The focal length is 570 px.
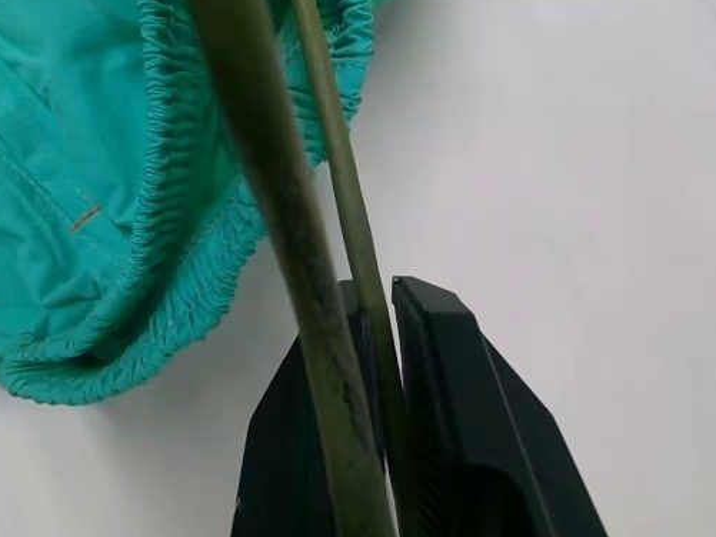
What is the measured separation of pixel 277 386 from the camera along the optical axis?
0.232 ft

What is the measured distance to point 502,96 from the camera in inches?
8.14

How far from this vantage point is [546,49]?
22.0 cm

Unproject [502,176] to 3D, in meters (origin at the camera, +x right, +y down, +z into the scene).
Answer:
(0.051, -0.033, 0.201)

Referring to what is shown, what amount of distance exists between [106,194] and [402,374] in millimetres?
97

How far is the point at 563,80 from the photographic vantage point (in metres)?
0.220

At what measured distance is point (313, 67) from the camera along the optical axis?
82 mm

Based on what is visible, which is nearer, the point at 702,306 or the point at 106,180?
the point at 106,180

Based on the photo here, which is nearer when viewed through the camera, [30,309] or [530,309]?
[30,309]

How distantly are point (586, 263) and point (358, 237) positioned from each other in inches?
5.84

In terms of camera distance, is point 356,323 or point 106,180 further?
point 106,180

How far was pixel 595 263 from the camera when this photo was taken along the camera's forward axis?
210 millimetres

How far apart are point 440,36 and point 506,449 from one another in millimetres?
172

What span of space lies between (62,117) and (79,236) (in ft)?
0.115

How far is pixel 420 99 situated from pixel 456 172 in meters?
0.028

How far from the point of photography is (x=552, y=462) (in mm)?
64

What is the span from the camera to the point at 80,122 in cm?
14.4

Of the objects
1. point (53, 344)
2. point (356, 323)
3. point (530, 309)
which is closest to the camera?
point (356, 323)

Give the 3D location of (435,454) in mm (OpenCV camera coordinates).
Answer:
(9, 21, 66)

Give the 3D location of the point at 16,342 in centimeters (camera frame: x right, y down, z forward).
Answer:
(-8.0, 1.7, 12.6)

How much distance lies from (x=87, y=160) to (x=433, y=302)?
0.353 ft

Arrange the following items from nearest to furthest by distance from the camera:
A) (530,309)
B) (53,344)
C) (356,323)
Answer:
(356,323) < (53,344) < (530,309)

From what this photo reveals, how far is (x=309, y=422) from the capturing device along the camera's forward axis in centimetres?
6.7
